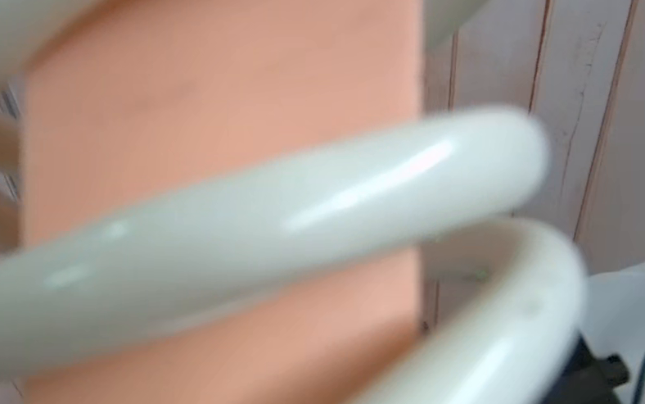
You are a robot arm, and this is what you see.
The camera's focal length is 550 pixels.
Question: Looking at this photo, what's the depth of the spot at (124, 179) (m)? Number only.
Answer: 0.051

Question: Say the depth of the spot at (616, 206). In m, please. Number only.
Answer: 0.654

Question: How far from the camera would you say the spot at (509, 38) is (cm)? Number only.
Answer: 57.9

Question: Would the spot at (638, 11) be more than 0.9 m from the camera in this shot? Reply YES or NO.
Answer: NO.

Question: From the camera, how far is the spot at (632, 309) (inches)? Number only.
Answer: 11.2

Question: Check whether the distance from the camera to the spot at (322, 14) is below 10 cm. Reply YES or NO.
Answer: YES.

